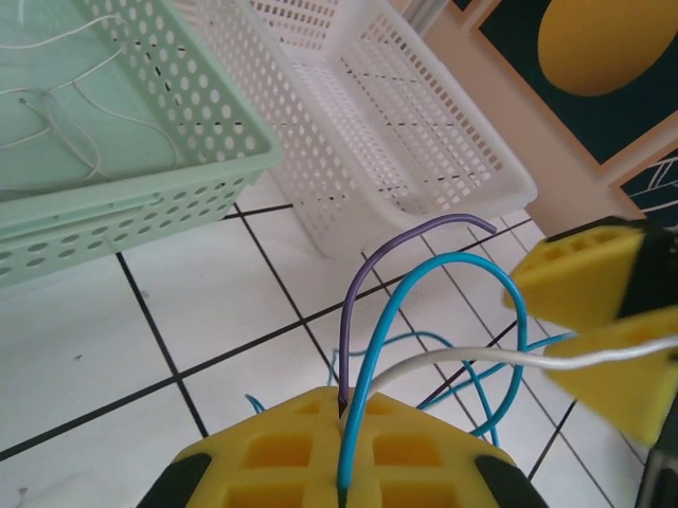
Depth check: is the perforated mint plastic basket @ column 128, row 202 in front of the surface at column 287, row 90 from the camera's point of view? yes
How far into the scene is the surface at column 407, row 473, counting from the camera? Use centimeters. 6.0 cm
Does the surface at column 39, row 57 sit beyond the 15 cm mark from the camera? yes
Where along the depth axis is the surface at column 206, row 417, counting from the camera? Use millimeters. 238 mm
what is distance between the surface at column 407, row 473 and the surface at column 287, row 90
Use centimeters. 29.5 cm
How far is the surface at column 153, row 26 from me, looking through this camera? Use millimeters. 307 mm
